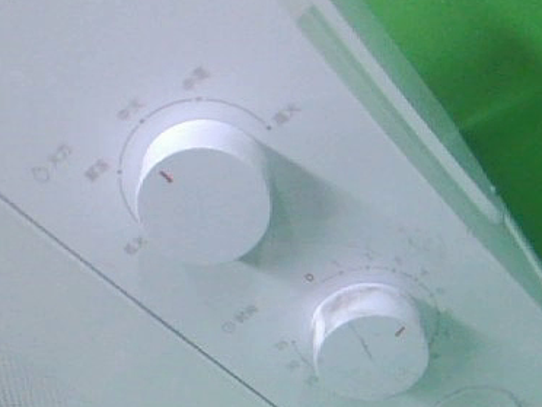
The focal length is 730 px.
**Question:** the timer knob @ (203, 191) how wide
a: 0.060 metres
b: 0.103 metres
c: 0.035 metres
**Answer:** c

